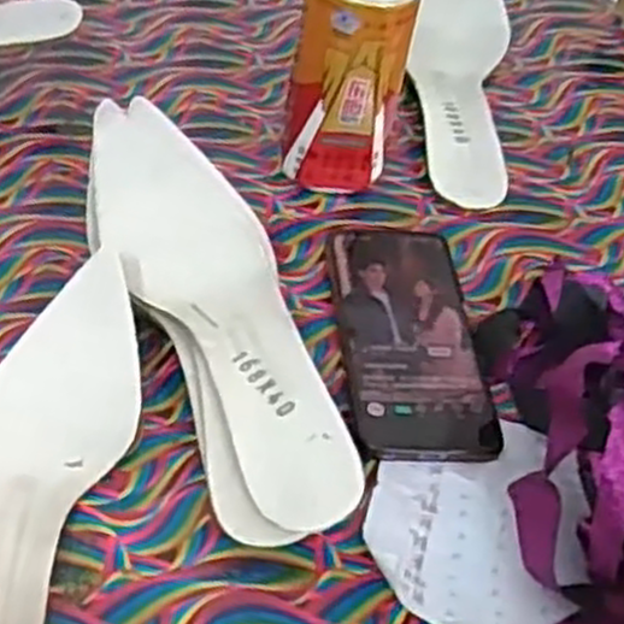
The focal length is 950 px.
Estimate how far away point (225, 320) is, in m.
0.46
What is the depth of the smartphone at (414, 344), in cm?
53.8
